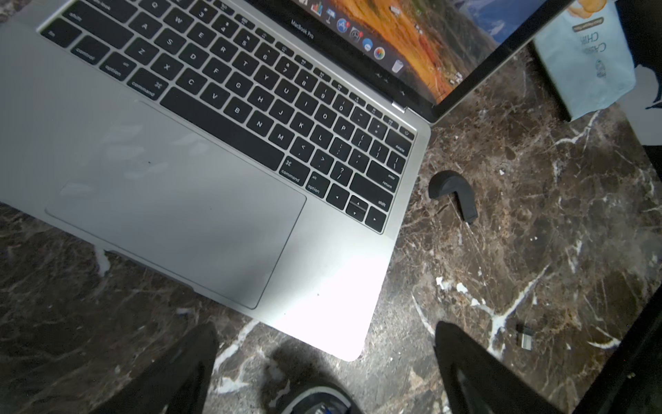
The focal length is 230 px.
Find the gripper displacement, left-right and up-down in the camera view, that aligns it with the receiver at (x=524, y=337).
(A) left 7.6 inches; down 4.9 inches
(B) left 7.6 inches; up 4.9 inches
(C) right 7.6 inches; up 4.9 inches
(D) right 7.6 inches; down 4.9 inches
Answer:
(D)
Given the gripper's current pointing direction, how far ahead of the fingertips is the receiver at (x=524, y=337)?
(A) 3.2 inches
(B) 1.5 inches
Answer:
(A)
